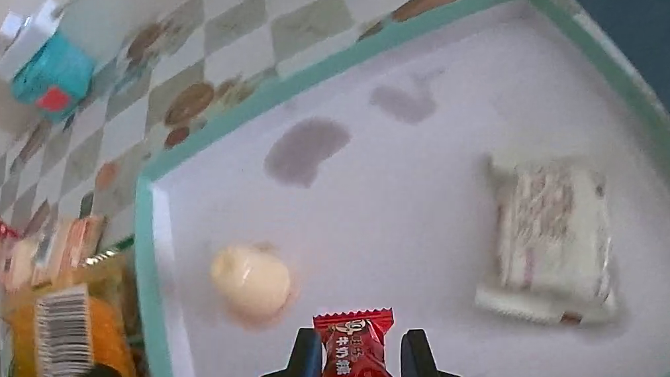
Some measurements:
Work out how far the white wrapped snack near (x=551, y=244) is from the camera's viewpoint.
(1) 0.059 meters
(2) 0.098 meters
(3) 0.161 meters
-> 3
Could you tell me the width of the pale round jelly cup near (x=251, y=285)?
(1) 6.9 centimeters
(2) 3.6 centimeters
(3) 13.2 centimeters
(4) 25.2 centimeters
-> 2
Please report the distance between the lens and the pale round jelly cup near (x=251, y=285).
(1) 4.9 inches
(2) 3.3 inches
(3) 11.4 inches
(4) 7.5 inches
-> 4
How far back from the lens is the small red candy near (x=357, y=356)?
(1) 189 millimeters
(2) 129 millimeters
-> 2
